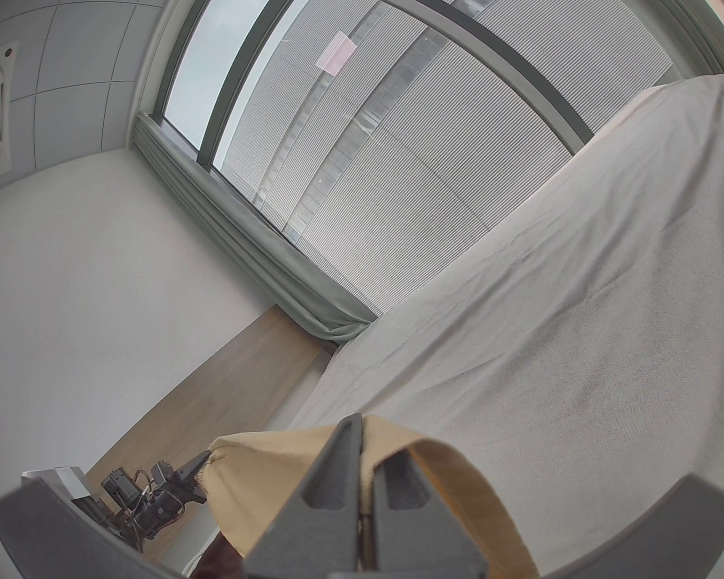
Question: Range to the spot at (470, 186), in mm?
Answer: 938 millimeters

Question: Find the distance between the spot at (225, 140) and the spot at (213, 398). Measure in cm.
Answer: 154.7 centimeters

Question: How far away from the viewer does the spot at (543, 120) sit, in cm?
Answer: 68.7 centimeters

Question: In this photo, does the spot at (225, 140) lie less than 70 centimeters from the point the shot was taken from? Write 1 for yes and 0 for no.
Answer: 0

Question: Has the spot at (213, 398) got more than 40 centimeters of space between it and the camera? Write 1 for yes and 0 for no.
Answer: 1

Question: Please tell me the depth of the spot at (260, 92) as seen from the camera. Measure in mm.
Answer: 1068 millimeters

